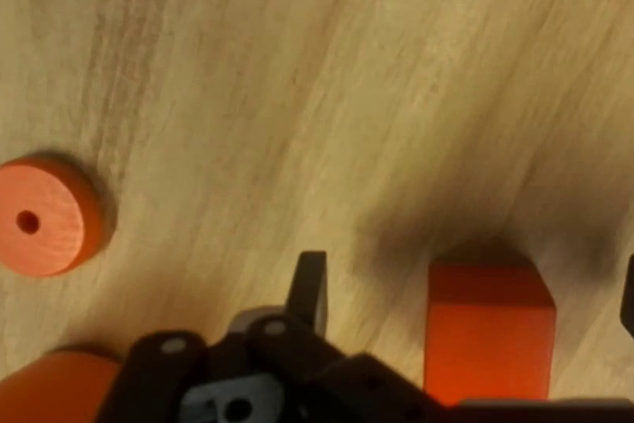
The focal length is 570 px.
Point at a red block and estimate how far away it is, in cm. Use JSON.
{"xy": [490, 348], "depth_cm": 15.0}
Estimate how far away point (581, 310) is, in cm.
17.4
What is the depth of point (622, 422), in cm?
9.2
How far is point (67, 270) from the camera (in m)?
0.181
